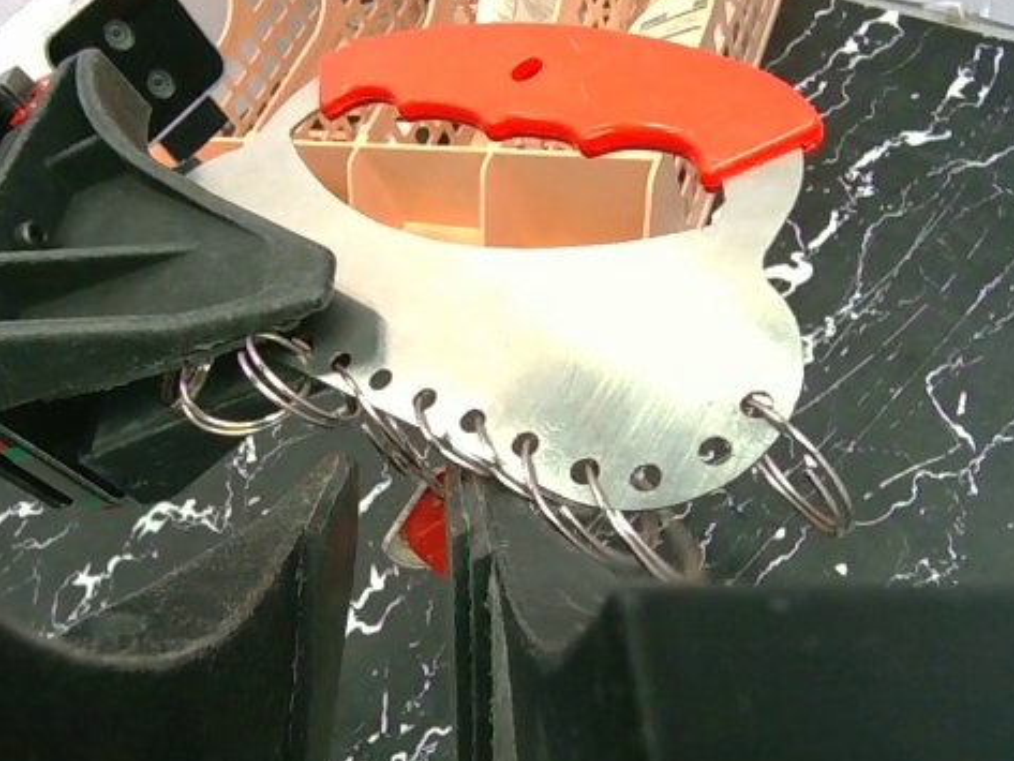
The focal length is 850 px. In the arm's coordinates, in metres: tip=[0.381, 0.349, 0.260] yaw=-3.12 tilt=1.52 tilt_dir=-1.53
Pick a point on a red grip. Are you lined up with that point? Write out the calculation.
Red grip: pixel (603, 91)
Where the gripper would land, going straight down: (399, 467)
Error right in the picture ≈ 0.049 m
Error up in the picture ≈ 0.055 m
Picture right, in the arm's axes = (cos(yaw), sin(yaw)) = (cos(-3.12), sin(-3.12)) = (-1.000, -0.022)
Picture up, in the arm's axes = (-sin(yaw), cos(yaw)) = (0.022, -1.000)
Move = error right × picture right + error up × picture up = 0.049 × (-1.000, -0.022) + 0.055 × (0.022, -1.000) = (-0.048, -0.056) m
Goal = tip + move = (0.381, 0.349) + (-0.048, -0.056) = (0.333, 0.293) m
Distance to move = √((-0.048)² + (-0.056)²) = 0.074 m
Lined up (within 0.02 m)? 0.074 ≥ 0.02, so no
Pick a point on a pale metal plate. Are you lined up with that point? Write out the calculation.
Pale metal plate: pixel (622, 352)
Where the gripper would land, going straight down: (399, 467)
Error right in the picture ≈ 0.044 m
Error up in the picture ≈ -0.002 m
Picture right, in the arm's axes = (cos(yaw), sin(yaw)) = (cos(-3.12), sin(-3.12)) = (-1.000, -0.022)
Picture up, in the arm's axes = (-sin(yaw), cos(yaw)) = (0.022, -1.000)
Move = error right × picture right + error up × picture up = 0.044 × (-1.000, -0.022) + (-0.002) × (0.022, -1.000) = (-0.044, 0.001) m
Goal = tip + move = (0.381, 0.349) + (-0.044, 0.001) = (0.337, 0.350) m
Distance to move = √((-0.044)² + 0.001²) = 0.044 m
Lined up (within 0.02 m)? 0.044 ≥ 0.02, so no
